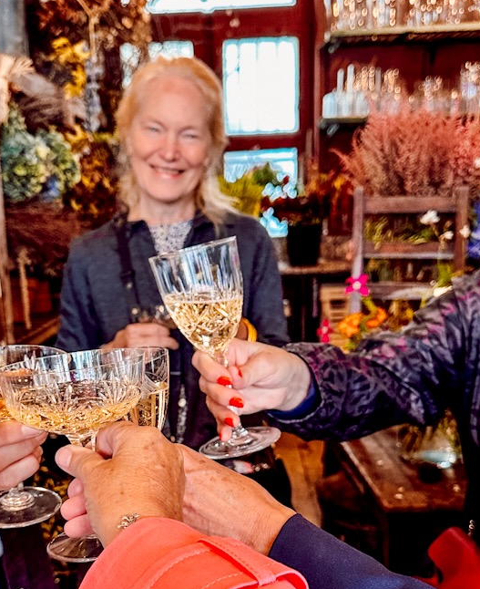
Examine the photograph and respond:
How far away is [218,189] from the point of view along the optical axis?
8.28 feet

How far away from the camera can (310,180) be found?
20.1ft

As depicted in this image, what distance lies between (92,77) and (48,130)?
979 mm

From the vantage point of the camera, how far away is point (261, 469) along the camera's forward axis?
57.4 inches

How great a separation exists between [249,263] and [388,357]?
2.69 feet

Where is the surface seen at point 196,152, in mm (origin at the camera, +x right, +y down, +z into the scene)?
(-138, -440, 2358)

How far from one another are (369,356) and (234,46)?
6.59 m

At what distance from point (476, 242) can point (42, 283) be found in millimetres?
2105

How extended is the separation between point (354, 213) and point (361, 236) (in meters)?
0.09

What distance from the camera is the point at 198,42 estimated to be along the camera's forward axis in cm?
762

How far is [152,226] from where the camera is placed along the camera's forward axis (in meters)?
2.38

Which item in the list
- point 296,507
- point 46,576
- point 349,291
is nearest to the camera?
point 46,576

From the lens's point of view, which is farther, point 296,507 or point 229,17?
point 229,17

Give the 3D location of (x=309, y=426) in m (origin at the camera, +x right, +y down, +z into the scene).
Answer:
(0.14, 0.27, 1.51)

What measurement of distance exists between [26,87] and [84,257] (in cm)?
154

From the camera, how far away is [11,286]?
3465 mm

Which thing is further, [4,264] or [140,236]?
[4,264]

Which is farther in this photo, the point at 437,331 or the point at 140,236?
the point at 140,236

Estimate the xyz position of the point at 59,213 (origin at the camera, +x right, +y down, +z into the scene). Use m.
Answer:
(-0.83, -0.37, 3.43)

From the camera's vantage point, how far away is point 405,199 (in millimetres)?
2773

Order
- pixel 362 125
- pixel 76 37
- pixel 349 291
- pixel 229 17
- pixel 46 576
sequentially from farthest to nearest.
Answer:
pixel 229 17
pixel 362 125
pixel 76 37
pixel 349 291
pixel 46 576

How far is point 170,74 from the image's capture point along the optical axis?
238cm

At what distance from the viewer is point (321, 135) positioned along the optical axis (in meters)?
7.47
